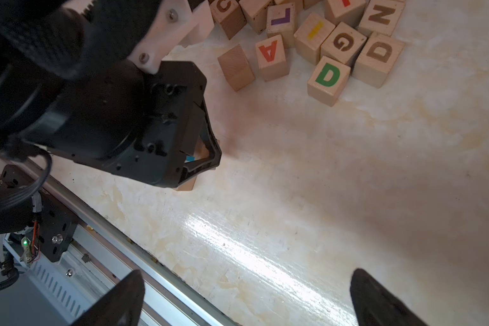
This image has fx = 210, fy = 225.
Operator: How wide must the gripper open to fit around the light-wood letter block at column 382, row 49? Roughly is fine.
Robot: 3 cm
